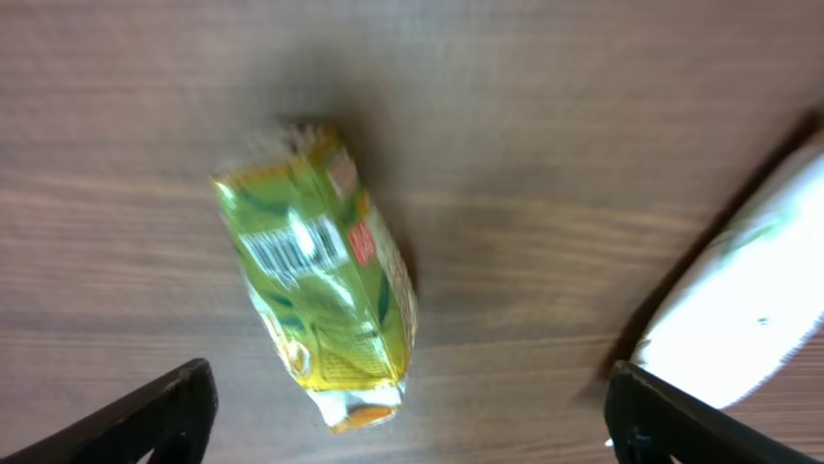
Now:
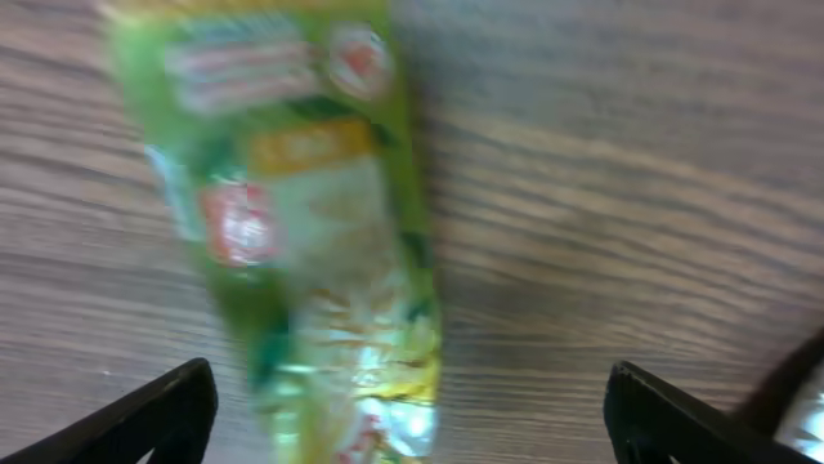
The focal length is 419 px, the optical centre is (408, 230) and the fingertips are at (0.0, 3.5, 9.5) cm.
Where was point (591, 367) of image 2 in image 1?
[506, 338]
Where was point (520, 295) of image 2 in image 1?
[453, 299]
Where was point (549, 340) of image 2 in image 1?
[475, 324]
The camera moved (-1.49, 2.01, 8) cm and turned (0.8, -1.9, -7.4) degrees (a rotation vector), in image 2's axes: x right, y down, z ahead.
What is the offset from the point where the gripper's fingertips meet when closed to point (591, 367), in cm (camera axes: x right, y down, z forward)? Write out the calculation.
Same point in image 1: (506, 338)
Lens distortion: small
With the camera's turn undone = (506, 338) rotated by (-0.8, 1.9, 7.4) degrees = (506, 358)
Parallax in x = 506 - 591 = -85 px
Pixels from centre = 506 - 408 = 98 px
Depth = (focal length · move right - pixels from centre · move ahead) / parallax = (419 · (-1.49) - 98 · 8) / (-85) = (-624.31 - 784) / (-85) = -1408.31 / (-85) = 16.6 cm
Right of the camera = (x - centre x) · depth / focal length = (591 - 408) · 16.6 / 419 = 7.3 cm
Down from the camera = (y - centre y) · depth / focal length = (367 - 230) · 16.6 / 419 = 5.4 cm
From the fingertips = (right, down, depth) - fingertips = (7.3, 5.4, 16.6) - (0.0, 3.5, 9.5) = (7.3, 1.9, 7.1) cm
Would closing now pinch that exact spot? no
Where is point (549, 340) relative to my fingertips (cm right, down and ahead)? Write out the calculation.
Same point in image 1: (475, 324)
Lens distortion: small
With the camera's turn undone = (475, 324) rotated by (-0.8, 1.9, 7.4) degrees = (476, 340)
Parallax in x = 476 - 549 = -73 px
Pixels from centre = 476 - 408 = 68 px
Depth = (focal length · move right - pixels from centre · move ahead) / parallax = (419 · (-1.49) - 68 · 8) / (-73) = (-624.31 - 544) / (-73) = -1168.31 / (-73) = 16.0 cm
Right of the camera = (x - centre x) · depth / focal length = (549 - 408) · 16.0 / 419 = 5.4 cm
Down from the camera = (y - centre y) · depth / focal length = (340 - 230) · 16.0 / 419 = 4.2 cm
From the fingertips = (right, down, depth) - fingertips = (5.4, 4.2, 16.0) - (0.0, 3.5, 9.5) = (5.4, 0.7, 6.5) cm
Would closing now pinch that exact spot? no
